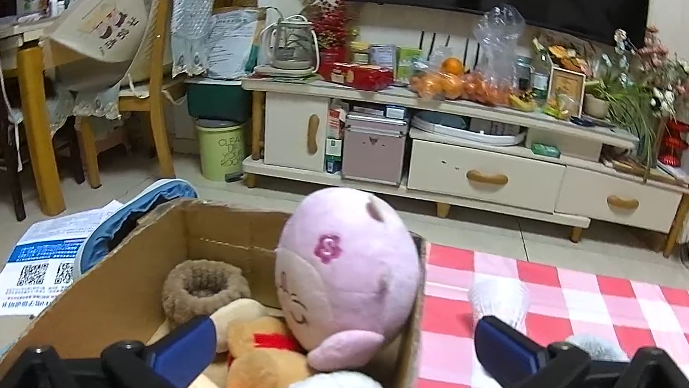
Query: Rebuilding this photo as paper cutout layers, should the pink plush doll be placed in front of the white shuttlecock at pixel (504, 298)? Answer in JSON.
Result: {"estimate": "yes"}
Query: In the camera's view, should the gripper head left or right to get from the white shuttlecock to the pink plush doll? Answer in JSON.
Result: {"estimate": "left"}
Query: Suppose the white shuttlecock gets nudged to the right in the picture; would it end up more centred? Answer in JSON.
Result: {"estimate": "no"}
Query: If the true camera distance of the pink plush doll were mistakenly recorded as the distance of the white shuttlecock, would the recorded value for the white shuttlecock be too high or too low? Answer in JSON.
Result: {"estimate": "too low"}
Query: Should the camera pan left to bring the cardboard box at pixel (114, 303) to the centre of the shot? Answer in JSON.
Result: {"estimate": "yes"}
